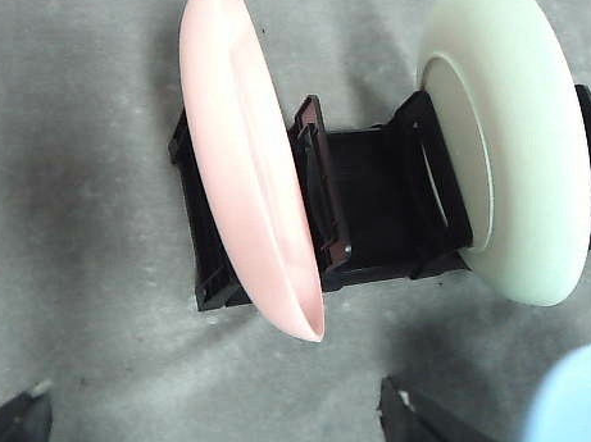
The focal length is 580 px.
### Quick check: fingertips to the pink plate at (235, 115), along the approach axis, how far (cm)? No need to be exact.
Around 13 cm forward.

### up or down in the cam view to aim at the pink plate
In the picture, up.

